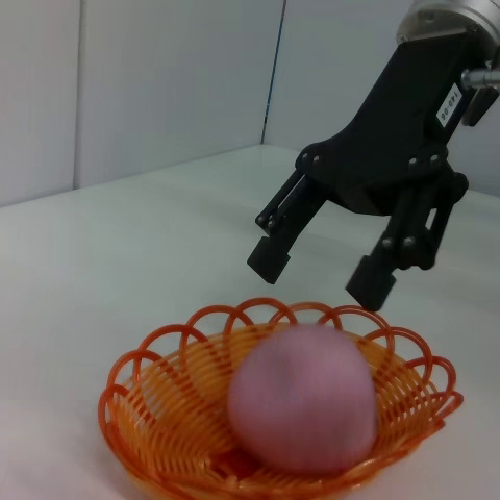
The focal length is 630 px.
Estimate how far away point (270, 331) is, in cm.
32.5
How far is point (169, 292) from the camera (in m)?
0.420
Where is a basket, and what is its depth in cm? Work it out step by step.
Position in the image: (163, 410)
Edges: (101, 398), (461, 398)
Apparent size = 461 − 101 = 360 px
Actual size ≈ 14.8 cm
Depth = focal length × actual size / apparent size = 630 × 14.8 / 360 = 25.9 cm
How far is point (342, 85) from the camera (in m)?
0.807
